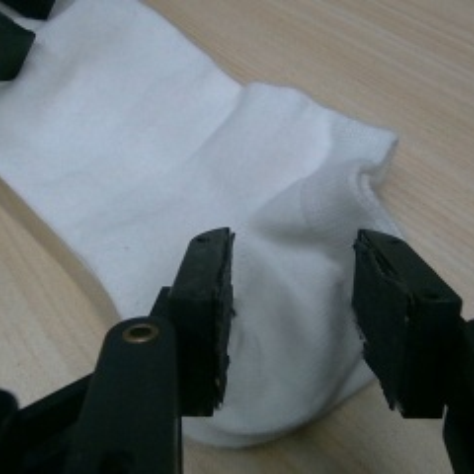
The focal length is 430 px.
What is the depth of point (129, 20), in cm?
16.2
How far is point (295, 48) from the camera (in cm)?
16.9
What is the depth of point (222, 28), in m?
0.177
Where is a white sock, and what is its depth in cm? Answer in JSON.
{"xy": [151, 153], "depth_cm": 13.4}
